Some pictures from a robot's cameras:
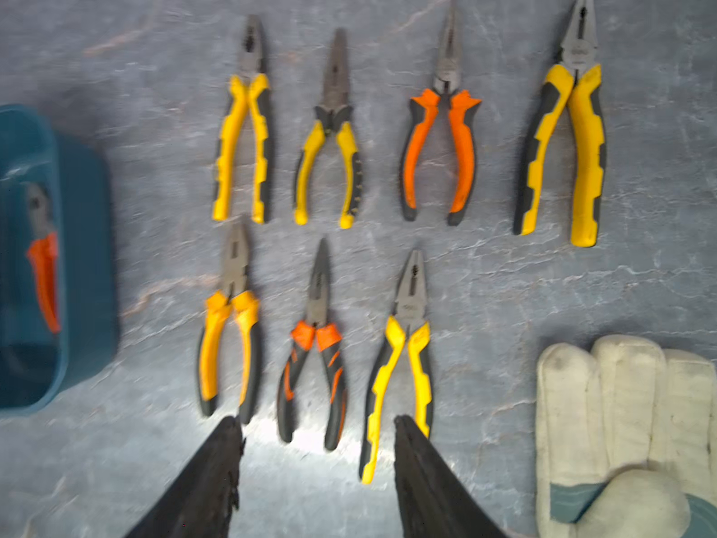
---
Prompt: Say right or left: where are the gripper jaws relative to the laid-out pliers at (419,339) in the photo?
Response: Left

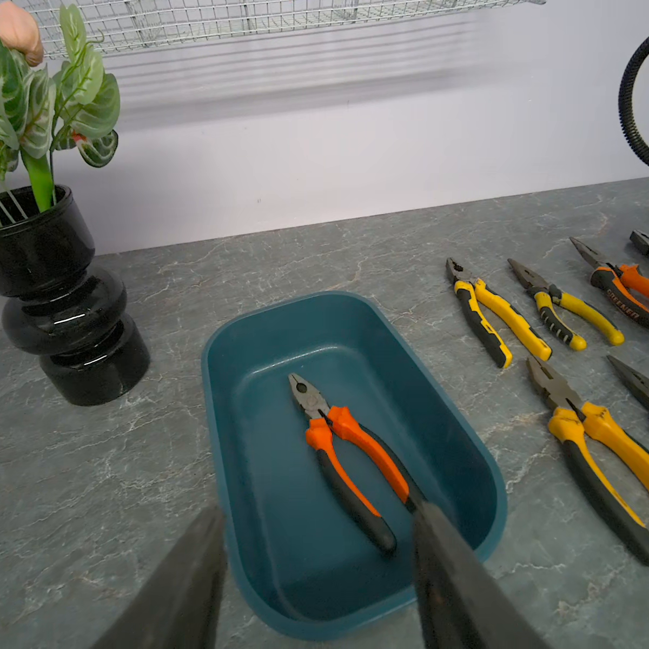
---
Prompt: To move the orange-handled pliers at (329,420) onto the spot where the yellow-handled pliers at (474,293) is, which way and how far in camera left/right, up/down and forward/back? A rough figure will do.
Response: 176 mm right, 109 mm up, 116 mm forward

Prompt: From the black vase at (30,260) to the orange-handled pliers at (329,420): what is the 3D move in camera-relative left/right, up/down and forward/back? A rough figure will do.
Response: 237 mm right, 125 mm down, 26 mm forward

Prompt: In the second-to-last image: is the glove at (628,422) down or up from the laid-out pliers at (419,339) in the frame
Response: Down

